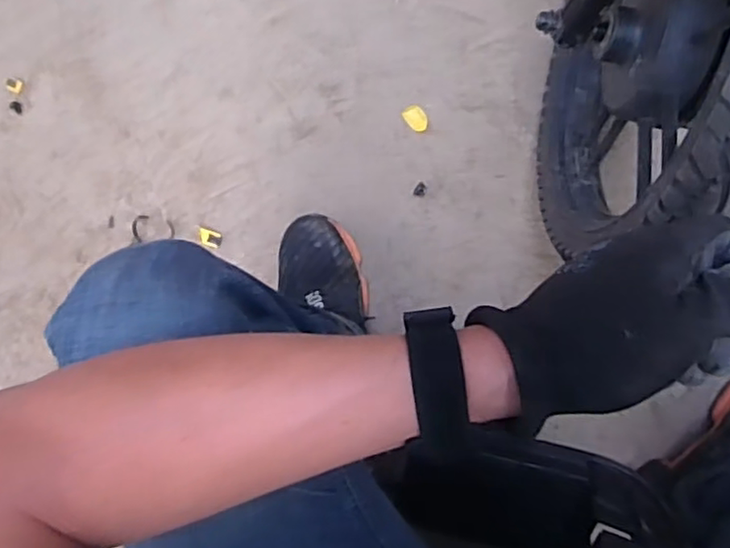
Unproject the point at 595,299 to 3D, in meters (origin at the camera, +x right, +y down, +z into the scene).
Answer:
(0.093, 0.010, 0.251)

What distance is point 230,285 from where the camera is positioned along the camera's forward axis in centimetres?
33.7

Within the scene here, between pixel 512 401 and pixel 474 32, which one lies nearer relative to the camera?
pixel 512 401

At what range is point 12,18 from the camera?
79.2cm

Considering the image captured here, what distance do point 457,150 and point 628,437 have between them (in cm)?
39.0

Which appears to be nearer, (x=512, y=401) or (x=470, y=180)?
(x=512, y=401)

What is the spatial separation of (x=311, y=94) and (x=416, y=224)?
199 mm

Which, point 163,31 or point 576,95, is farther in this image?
point 163,31

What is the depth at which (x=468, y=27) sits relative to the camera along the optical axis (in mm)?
710

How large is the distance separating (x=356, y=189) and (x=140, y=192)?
276mm

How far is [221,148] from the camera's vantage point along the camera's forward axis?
2.516 feet

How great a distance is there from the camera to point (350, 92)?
29.08 inches

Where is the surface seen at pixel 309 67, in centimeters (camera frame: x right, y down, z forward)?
(-6.7, -24.6, 74.2)

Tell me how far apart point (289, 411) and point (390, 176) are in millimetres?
528

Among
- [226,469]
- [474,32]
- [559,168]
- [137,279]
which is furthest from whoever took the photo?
[474,32]

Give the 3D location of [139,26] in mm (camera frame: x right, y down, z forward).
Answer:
(-276, -303, 766)

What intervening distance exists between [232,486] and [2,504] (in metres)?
0.079

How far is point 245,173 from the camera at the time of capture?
764mm

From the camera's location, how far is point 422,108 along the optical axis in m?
0.724

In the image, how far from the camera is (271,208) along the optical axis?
765 mm

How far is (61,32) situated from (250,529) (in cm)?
69.7

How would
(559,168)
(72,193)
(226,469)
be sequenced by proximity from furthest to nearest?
(72,193) → (559,168) → (226,469)

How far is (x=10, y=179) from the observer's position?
2.688 feet
